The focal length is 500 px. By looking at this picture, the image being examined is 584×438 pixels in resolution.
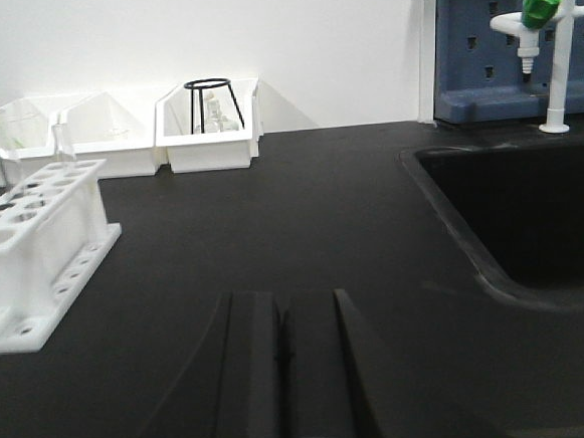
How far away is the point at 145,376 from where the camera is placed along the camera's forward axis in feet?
1.264

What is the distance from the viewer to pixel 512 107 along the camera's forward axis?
87.8 cm

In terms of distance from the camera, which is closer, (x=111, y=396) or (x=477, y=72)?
(x=111, y=396)

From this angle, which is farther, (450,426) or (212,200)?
(212,200)

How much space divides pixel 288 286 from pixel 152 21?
67.5 cm

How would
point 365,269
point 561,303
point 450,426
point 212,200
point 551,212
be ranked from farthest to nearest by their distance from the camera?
point 551,212, point 212,200, point 365,269, point 561,303, point 450,426

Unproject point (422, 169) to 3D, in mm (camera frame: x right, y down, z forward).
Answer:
(193, -74, 739)

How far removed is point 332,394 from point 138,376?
338 mm

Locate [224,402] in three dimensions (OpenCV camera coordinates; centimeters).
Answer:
(-1.0, 2.9, 7.9)

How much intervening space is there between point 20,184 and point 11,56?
59.5 centimetres

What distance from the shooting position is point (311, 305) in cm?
11.0

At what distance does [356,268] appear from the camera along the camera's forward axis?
50.0 cm

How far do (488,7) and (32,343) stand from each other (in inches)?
34.59

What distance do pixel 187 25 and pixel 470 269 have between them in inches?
27.92

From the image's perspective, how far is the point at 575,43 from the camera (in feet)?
2.979

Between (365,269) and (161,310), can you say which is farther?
(365,269)

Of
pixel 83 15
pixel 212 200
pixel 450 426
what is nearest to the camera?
pixel 450 426

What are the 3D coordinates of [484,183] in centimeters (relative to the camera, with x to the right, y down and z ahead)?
(31.2, -5.8, 81.7)

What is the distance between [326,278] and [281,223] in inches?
5.64

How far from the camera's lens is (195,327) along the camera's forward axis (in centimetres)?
43.3

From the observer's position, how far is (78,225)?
554 millimetres

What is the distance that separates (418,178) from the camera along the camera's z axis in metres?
0.708

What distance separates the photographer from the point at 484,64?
3.053ft
